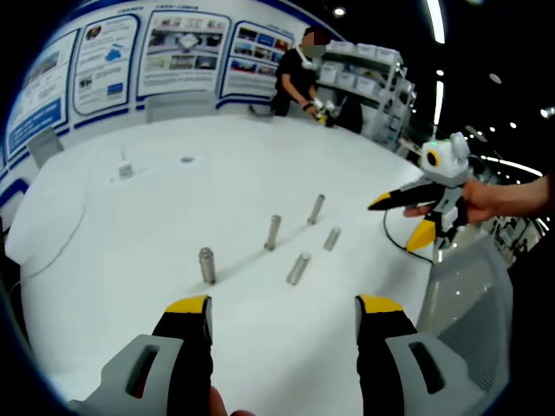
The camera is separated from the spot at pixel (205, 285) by twenty centimetres.
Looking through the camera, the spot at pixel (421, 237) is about fifteen centimetres away.
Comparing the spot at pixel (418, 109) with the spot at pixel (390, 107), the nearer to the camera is the spot at pixel (390, 107).
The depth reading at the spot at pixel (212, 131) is sixty-six centimetres.
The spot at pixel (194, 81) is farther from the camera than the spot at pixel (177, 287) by one hundred thirty-two centimetres.
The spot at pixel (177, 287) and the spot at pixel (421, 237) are twenty-eight centimetres apart.
